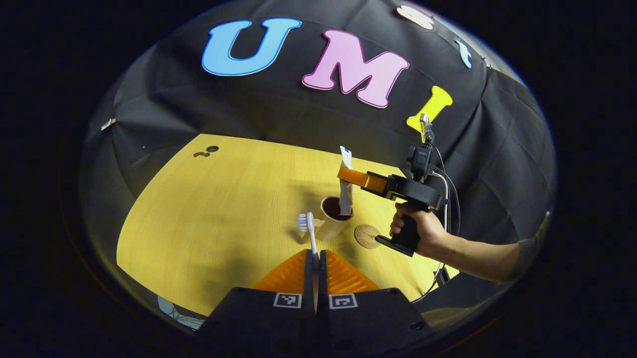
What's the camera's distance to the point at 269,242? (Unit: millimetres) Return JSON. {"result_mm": 326}
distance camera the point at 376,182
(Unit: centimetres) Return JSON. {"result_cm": 26.4}
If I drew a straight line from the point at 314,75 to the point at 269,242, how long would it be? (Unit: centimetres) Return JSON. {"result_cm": 59.1}
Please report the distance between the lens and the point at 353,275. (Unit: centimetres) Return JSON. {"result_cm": 9.4}
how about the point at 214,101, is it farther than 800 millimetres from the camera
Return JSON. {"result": false}
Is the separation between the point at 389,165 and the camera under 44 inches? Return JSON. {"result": true}
